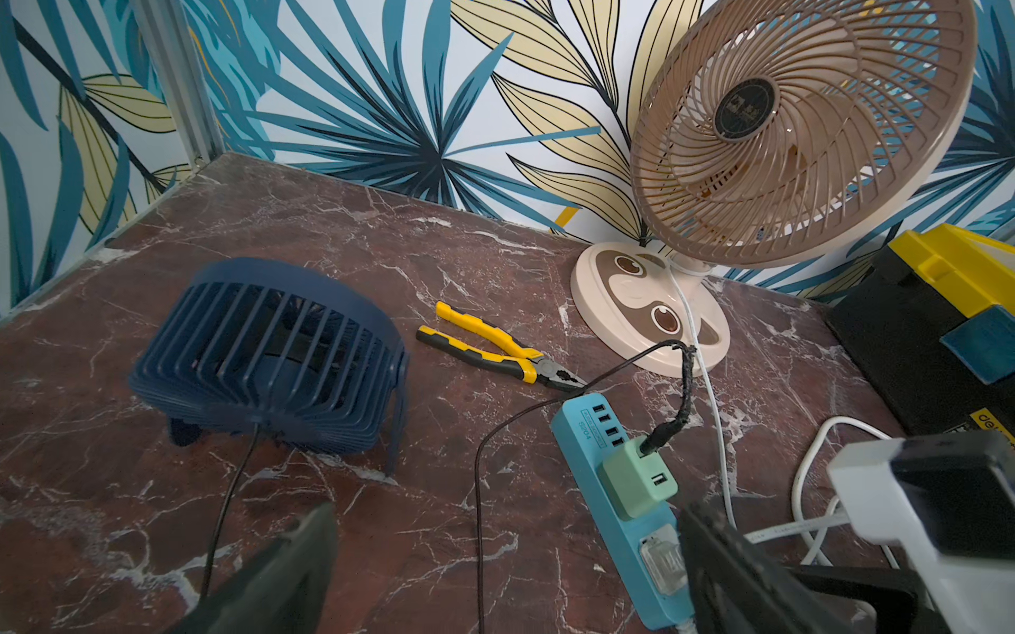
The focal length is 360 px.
Carrying the beige desk fan at (805, 102) to the green adapter means a horizontal move to the left in the frame.
The light blue power strip sits, compared with the beige desk fan at (805, 102), to the left in the photo.
toward the light blue power strip, the camera-relative depth direction for the small navy fan at (273, 348): farther
